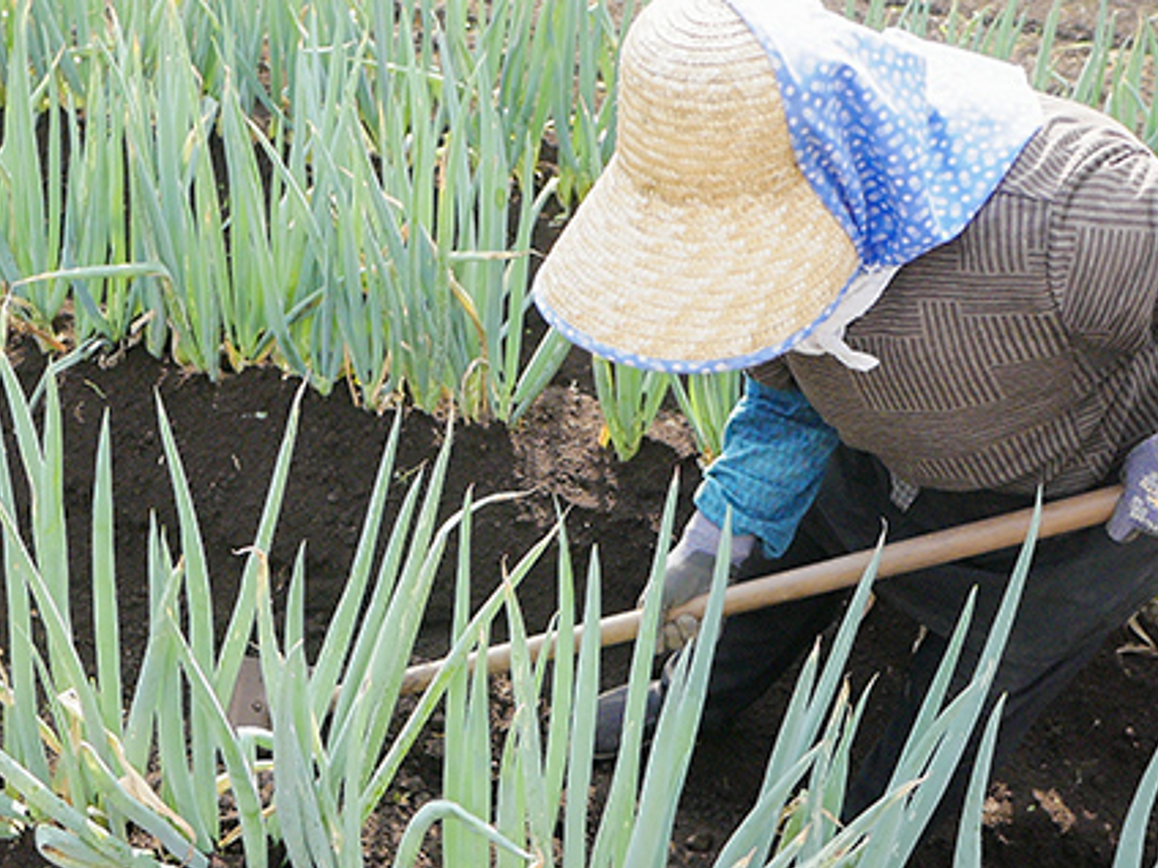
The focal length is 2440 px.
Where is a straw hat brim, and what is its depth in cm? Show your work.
Location: (695, 274)
Opposite edges: (536, 285), (856, 263)
Size in pixels = sqrt((856 - 536)^2 + (285 - 263)^2) = 321 px
Physical size ≈ 32.9 cm
Depth = focal length * physical size / size in pixels = 2440 * 32.9 / 321 = 250.1 cm
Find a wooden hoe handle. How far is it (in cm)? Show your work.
Location: (837, 574)
Opposite edges: (400, 689), (1115, 503)
Size in pixels = sqrt((1115 - 400)^2 + (689 - 503)^2) = 739 px
Physical size ≈ 89.1 cm
Depth = focal length * physical size / size in pixels = 2440 * 89.1 / 739 = 294.2 cm
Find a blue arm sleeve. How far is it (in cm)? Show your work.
Location: (768, 465)
Opposite edges: (746, 530), (793, 391)
Size in pixels = sqrt((793 - 746)^2 + (530 - 391)^2) = 147 px
Physical size ≈ 18.4 cm
Depth = focal length * physical size / size in pixels = 2440 * 18.4 / 147 = 305.4 cm
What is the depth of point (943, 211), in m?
2.516
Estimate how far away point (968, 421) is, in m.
2.784
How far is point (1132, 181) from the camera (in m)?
2.560
